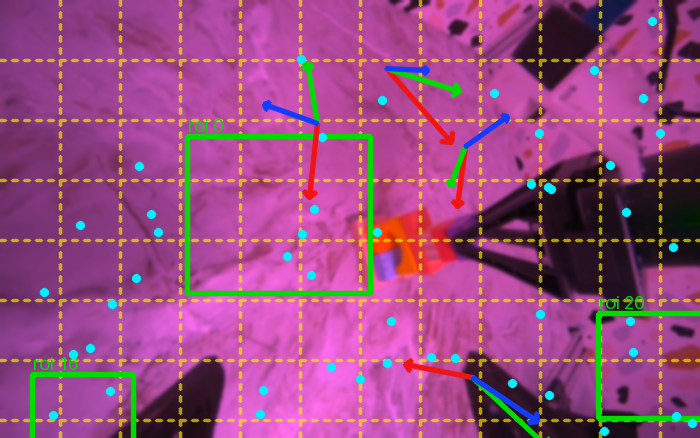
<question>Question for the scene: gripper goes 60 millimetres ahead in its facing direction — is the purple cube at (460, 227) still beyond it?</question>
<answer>yes</answer>
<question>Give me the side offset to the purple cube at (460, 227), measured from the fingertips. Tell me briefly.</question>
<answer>Estimate: 97 millimetres right.</answer>
